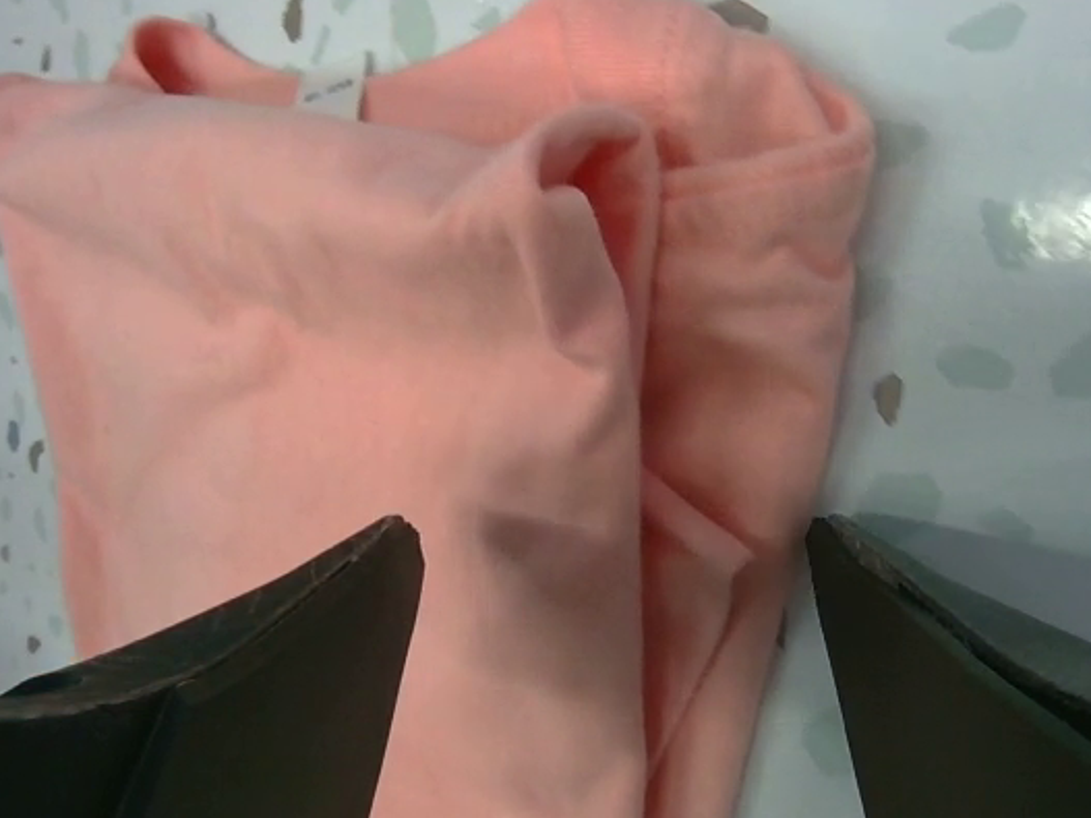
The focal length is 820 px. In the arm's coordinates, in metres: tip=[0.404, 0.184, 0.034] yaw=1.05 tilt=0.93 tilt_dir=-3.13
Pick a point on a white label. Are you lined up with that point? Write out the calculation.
White label: at (336, 88)
Spot straight below the gripper: (613, 535)
Gap right in the picture ~ -0.099 m
Gap up in the picture ~ 0.101 m
Picture right, in the arm's axes = (cos(yaw), sin(yaw)) = (cos(1.05), sin(1.05)) = (0.498, 0.867)
Picture up, in the arm's axes = (-sin(yaw), cos(yaw)) = (-0.867, 0.498)
Move = gap right * picture right + gap up * picture up = -0.099 * (0.498, 0.867) + 0.101 * (-0.867, 0.498) = (-0.137, -0.036) m
Target = tip + move = (0.404, 0.184) + (-0.137, -0.036) = (0.267, 0.148) m
Length of the move = sqrt((-0.137)**2 + (-0.036)**2) = 0.142 m
Lined up (within 0.02 m)? 0.142 >= 0.02, so no
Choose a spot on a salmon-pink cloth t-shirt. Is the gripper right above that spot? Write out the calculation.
Salmon-pink cloth t-shirt: at (524, 309)
Spot straight below the gripper: (613, 535)
Gap right in the picture ~ -0.005 m
Gap up in the picture ~ 0.041 m
Picture right, in the arm's axes = (cos(yaw), sin(yaw)) = (cos(1.05), sin(1.05)) = (0.498, 0.867)
Picture up, in the arm's axes = (-sin(yaw), cos(yaw)) = (-0.867, 0.498)
Move = gap right * picture right + gap up * picture up = -0.005 * (0.498, 0.867) + 0.041 * (-0.867, 0.498) = (-0.038, 0.016) m
Target = tip + move = (0.404, 0.184) + (-0.038, 0.016) = (0.366, 0.200) m
Length of the move = sqrt((-0.038)**2 + 0.016**2) = 0.041 m
Lined up (within 0.02 m)? 0.041 >= 0.02, so no
